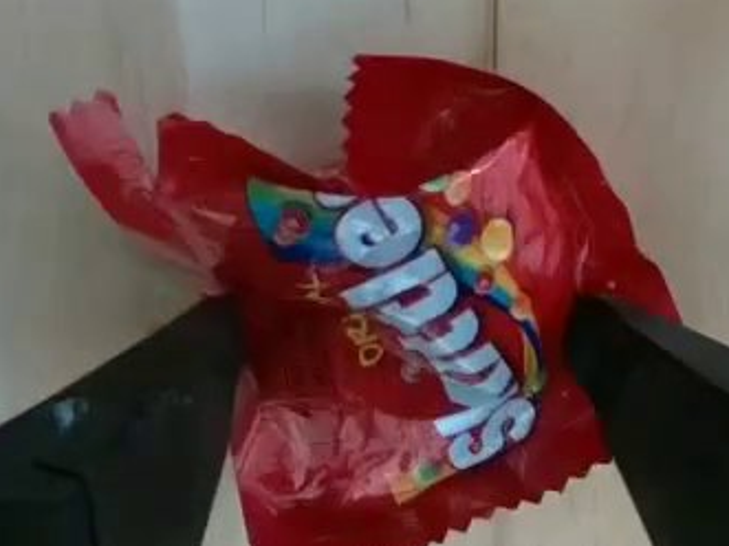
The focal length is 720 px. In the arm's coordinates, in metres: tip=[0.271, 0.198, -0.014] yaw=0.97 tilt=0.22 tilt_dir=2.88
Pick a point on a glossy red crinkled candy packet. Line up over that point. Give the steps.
Glossy red crinkled candy packet: at (406, 265)
Where the gripper would land: (432, 335)
Error right in the image ≈ -0.004 m
Error up in the image ≈ 0.016 m
Image right, in the arm's axes = (cos(yaw), sin(yaw)) = (cos(0.97), sin(0.97)) = (0.565, 0.825)
Image up, in the arm's axes = (-sin(yaw), cos(yaw)) = (-0.825, 0.565)
Move = error right × image right + error up × image up = -0.004 × (0.565, 0.825) + 0.016 × (-0.825, 0.565) = (-0.015, 0.006) m
New position = tip + move = (0.271, 0.198) + (-0.015, 0.006) = (0.256, 0.204) m
Distance to move = √((-0.015)² + 0.006²) = 0.016 m
Lined up already (within 0.02 m)? 0.016 < 0.02, so yes
